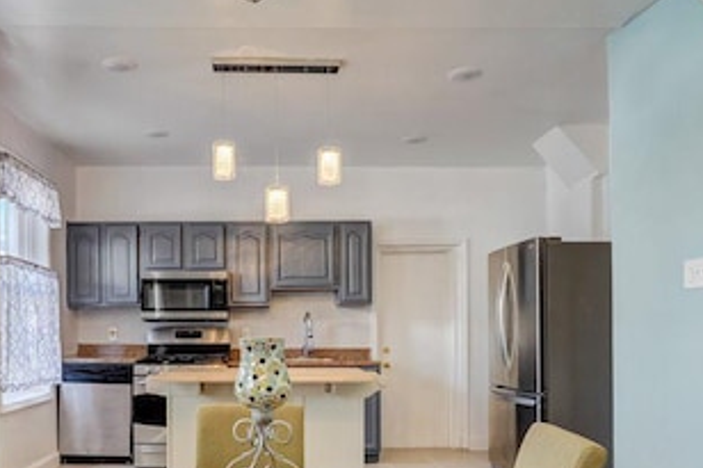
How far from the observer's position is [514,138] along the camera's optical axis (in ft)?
17.6

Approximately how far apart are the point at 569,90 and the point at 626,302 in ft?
5.08

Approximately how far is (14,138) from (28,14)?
63.0 inches

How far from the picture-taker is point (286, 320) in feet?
18.7

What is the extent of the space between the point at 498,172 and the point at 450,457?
2.62 m

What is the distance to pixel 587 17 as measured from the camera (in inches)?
135

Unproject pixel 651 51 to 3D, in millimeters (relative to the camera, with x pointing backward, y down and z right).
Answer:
(-3393, -808, 1318)

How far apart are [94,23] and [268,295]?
119 inches

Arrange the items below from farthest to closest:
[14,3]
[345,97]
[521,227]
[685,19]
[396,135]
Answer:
[521,227], [396,135], [345,97], [685,19], [14,3]

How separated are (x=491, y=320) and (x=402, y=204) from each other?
4.52 ft

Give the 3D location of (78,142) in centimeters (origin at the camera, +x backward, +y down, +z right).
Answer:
(-476, -74, -220)

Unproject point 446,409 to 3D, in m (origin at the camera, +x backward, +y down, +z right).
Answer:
(-5.91, 1.65, 0.82)

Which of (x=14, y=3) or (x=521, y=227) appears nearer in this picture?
(x=14, y=3)

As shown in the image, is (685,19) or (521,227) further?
(521,227)

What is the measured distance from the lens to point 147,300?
512 cm

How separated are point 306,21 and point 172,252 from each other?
9.25 feet

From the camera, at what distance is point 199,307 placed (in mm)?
5198

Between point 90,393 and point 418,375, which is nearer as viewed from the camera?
point 90,393

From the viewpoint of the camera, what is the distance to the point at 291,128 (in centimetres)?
479

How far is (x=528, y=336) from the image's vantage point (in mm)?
4697

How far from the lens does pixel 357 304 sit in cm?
572

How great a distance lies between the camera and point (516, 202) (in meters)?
6.24

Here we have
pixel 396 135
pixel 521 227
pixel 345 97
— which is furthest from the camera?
pixel 521 227
